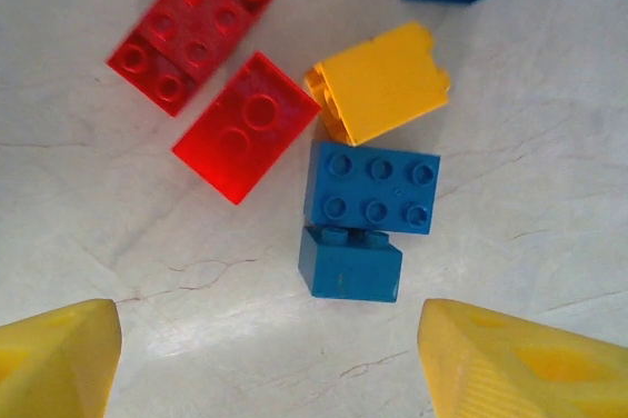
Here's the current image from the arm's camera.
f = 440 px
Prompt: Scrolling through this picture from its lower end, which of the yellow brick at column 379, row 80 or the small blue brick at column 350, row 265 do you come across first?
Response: the small blue brick

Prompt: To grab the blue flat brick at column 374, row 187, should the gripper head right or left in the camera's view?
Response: right

